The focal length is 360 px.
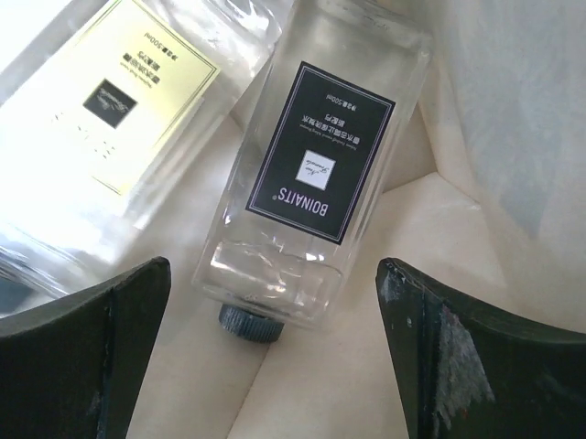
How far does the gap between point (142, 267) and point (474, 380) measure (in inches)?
4.09

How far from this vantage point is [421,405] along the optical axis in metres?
0.103

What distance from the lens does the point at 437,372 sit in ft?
0.307

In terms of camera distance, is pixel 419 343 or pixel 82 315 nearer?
pixel 82 315

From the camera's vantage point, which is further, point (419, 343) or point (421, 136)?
point (421, 136)

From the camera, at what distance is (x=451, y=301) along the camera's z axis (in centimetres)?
9.4

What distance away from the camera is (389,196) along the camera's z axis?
234 mm

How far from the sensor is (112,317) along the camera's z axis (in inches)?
3.85

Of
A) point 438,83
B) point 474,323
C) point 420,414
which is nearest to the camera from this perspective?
point 474,323

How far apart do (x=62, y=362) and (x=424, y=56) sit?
8.47 inches

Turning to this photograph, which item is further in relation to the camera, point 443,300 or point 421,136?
point 421,136

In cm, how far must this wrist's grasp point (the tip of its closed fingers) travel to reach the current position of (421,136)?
13.8

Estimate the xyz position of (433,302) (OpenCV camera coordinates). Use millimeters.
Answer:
(37, 21, 96)

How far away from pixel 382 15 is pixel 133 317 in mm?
195

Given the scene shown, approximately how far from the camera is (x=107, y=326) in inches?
3.74

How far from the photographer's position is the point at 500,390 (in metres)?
0.066

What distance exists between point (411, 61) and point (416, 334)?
0.521 ft

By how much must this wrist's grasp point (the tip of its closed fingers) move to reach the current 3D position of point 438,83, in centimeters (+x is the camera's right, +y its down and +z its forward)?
(9.3, -9.9, 6.1)

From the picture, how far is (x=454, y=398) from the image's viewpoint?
0.084 metres

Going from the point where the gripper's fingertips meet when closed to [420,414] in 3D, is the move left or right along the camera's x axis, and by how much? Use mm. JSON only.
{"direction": "right", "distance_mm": 45}

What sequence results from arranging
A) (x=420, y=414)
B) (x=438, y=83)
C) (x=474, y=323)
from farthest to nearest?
1. (x=438, y=83)
2. (x=420, y=414)
3. (x=474, y=323)

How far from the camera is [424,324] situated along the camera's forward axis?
102 millimetres

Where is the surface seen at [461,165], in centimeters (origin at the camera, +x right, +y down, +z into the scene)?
(10.8, -3.6, 22.9)

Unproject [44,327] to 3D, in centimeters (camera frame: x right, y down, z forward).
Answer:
(-5.1, 2.2, 7.3)

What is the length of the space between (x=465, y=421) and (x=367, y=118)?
133mm

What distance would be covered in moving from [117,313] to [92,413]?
0.083ft

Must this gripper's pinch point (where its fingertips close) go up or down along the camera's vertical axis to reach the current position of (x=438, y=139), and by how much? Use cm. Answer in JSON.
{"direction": "up", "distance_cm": 6.9}
